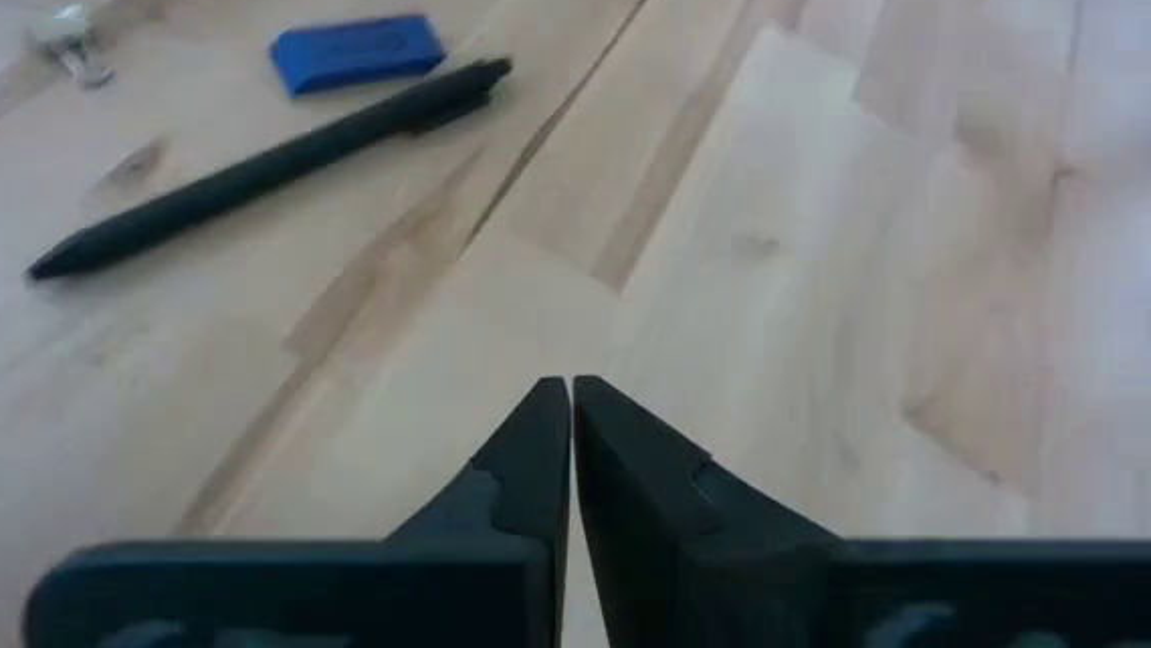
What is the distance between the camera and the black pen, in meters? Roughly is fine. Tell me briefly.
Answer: Roughly 0.17m.
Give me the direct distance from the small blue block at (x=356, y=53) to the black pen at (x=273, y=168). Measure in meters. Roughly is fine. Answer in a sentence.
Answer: The distance is about 0.05m.
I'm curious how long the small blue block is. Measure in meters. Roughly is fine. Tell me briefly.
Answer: close to 0.05m
